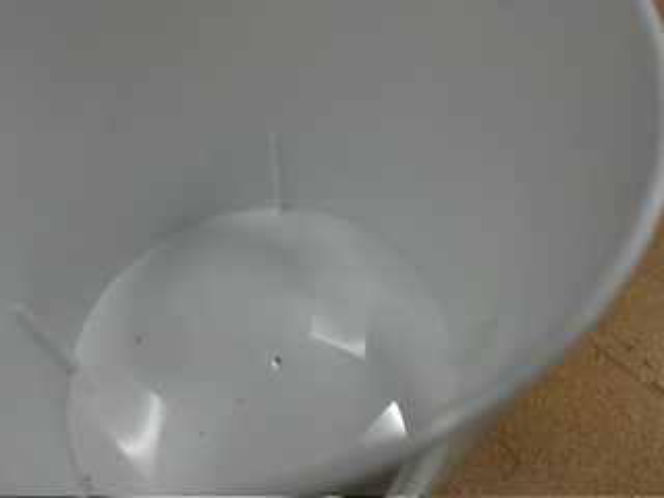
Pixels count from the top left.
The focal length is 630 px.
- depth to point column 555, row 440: 34.5 cm
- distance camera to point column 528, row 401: 35.9 cm
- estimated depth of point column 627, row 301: 39.3 cm
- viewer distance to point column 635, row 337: 38.0 cm
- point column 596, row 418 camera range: 35.2 cm
